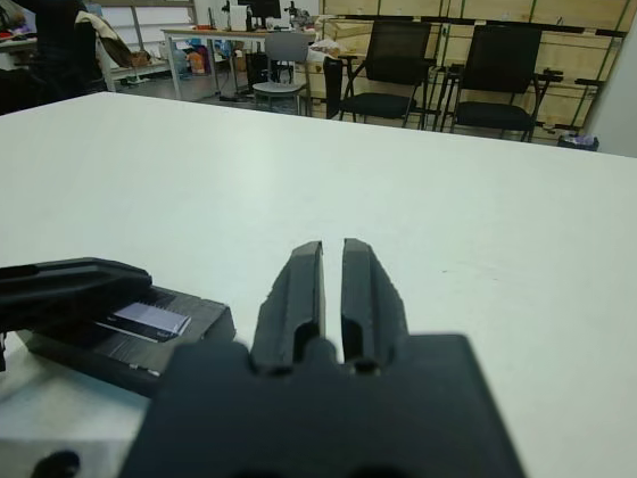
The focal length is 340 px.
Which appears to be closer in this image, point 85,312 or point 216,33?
point 85,312

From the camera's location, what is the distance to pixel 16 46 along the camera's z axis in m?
2.159

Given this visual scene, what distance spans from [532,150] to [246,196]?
17.57 inches

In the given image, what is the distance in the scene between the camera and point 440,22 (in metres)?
2.536

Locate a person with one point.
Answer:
[41, 10]

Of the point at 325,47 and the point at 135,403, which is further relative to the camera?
the point at 325,47

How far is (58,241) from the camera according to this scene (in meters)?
0.307

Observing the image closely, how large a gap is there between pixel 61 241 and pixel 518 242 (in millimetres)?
412

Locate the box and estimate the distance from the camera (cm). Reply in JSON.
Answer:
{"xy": [126, 339], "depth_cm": 18.0}

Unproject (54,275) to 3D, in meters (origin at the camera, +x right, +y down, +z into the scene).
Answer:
(-0.138, 0.020, 0.180)

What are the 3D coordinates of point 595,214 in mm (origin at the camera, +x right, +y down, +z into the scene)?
(296, -26, 350)

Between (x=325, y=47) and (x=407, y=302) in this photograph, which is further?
(x=325, y=47)

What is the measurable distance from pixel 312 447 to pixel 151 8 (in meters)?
5.798

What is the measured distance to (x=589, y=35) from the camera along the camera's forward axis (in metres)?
2.072

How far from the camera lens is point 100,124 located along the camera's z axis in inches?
24.58

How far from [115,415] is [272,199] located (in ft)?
0.833

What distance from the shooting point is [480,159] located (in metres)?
0.486

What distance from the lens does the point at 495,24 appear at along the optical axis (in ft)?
7.544

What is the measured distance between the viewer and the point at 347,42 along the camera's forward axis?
3.001m
